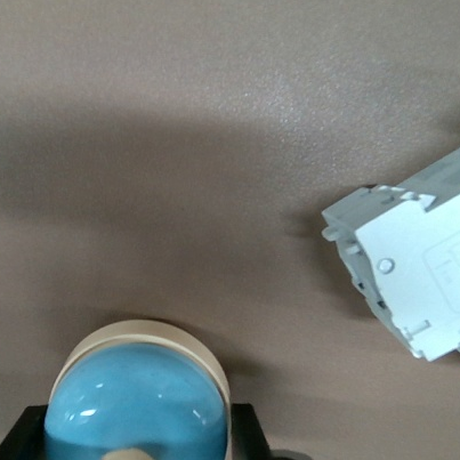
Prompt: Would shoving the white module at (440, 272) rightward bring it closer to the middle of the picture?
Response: No

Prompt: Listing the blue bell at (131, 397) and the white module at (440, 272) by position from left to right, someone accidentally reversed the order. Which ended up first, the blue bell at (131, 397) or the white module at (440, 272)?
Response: The white module

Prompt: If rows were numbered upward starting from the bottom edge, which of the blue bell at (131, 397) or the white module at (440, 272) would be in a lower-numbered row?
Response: The blue bell

